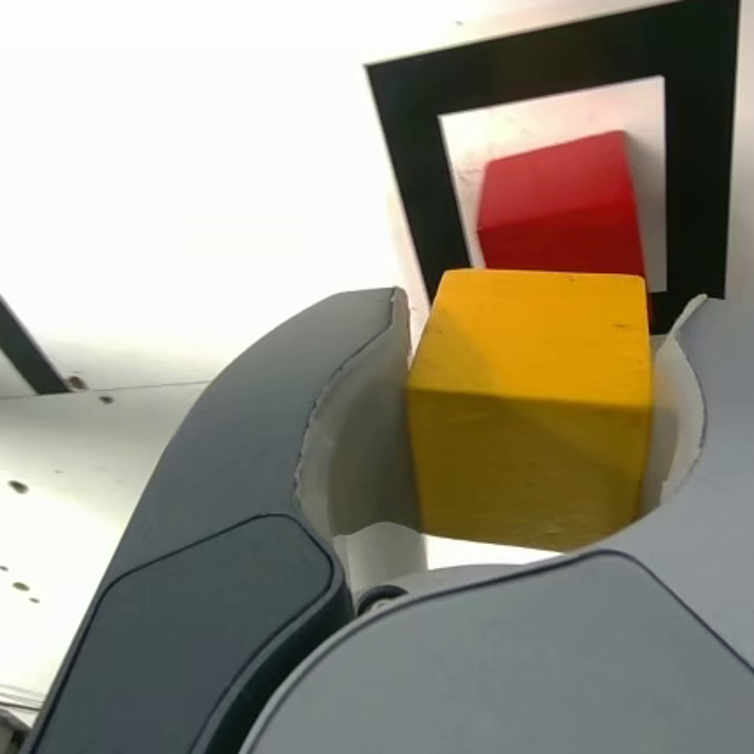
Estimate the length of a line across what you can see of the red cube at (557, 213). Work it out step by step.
Actual size ≈ 3.9 cm
Edges: (478, 224), (634, 203)
Size in pixels = √((634 - 478)² + (224 - 203)²) = 157 px
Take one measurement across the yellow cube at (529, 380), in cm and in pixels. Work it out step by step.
Actual size ≈ 4.8 cm
Edges: (522, 544), (534, 273)
Size in pixels = √((534 - 522)² + (544 - 273)²) = 271 px
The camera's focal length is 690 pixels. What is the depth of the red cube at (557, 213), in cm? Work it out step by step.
Distance from the camera = focal length × actual size / size in pixels = 690 × 3.9 / 157 = 17.1 cm
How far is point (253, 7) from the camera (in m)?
0.18
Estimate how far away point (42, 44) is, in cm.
20.1
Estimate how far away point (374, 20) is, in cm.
18.3
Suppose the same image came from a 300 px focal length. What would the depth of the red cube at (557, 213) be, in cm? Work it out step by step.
Distance from the camera = focal length × actual size / size in pixels = 300 × 3.9 / 157 = 7.5 cm
